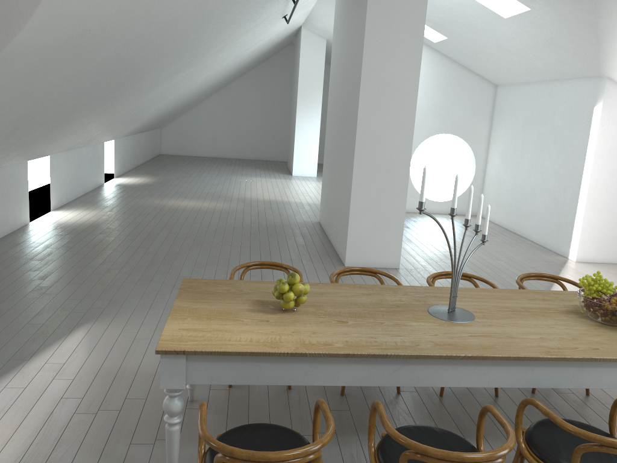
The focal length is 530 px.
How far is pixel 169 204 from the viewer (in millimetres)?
9870

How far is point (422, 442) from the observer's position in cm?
235

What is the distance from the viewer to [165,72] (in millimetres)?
7789

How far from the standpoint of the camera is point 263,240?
7698mm

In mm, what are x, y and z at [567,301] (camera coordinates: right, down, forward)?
(1673, 552, 3445)

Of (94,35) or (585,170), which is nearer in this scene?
(94,35)

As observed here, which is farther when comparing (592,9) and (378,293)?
(592,9)

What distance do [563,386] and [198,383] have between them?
5.91 ft

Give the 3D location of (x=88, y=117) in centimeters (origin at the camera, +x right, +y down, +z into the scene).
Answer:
(-305, -135, 741)

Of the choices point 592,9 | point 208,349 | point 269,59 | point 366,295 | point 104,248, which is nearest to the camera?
point 208,349

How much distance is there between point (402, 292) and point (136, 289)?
309 centimetres

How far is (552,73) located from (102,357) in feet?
24.7

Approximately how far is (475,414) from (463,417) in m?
0.10

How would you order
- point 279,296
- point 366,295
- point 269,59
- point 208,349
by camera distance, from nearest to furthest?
point 208,349
point 279,296
point 366,295
point 269,59

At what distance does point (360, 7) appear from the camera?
6.49m

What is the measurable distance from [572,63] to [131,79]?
5.95 m

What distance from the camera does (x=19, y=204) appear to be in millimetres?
7421

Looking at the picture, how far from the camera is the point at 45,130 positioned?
6352mm

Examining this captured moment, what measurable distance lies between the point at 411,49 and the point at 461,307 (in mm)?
3957

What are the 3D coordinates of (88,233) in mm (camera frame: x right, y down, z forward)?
(-3057, 252, 7414)

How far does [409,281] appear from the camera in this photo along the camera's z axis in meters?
6.26

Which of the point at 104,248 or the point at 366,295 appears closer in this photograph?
the point at 366,295

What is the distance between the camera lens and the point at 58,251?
21.2ft
